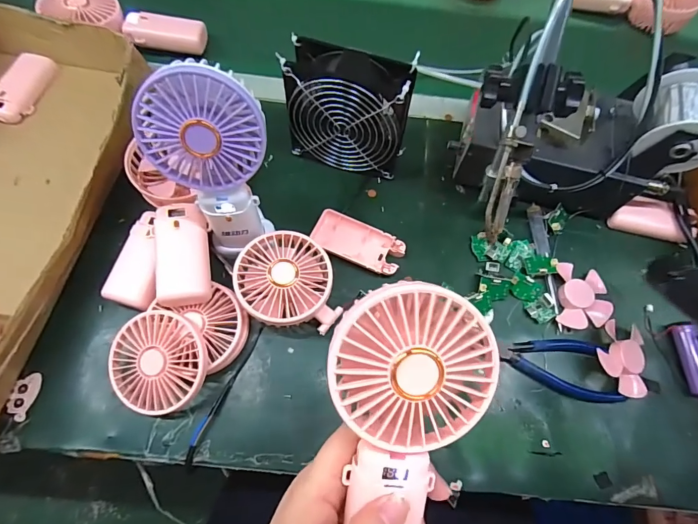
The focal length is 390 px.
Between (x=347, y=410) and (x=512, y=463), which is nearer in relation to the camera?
(x=347, y=410)

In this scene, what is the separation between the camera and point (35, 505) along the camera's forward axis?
35.79 inches

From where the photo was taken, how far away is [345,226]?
1.393 ft

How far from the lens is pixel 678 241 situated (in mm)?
418

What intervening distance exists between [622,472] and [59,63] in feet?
2.443

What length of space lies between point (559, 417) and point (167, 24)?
62.1cm

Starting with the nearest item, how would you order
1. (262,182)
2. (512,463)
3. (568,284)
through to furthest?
(512,463)
(568,284)
(262,182)

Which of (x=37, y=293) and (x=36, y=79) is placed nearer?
(x=37, y=293)

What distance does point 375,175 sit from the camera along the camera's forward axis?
17.83 inches

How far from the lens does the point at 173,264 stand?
0.354m

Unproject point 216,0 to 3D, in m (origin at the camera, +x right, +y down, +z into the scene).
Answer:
(-0.210, -0.413, 0.648)

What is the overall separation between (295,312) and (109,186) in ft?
0.787

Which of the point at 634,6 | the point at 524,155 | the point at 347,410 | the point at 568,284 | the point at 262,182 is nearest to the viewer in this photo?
the point at 347,410

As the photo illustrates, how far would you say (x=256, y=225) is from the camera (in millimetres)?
383

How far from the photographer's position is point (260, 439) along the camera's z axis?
344 millimetres

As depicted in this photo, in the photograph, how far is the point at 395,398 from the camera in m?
0.196

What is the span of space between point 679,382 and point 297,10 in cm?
75.2

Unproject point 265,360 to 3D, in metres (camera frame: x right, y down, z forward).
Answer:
(-0.079, 0.094, 0.367)

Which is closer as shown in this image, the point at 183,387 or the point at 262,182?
the point at 183,387

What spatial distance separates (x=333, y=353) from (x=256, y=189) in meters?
0.295

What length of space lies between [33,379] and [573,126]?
0.549 metres

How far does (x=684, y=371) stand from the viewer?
0.368m

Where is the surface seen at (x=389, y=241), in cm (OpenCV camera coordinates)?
(4.3, -2.1, 41.6)
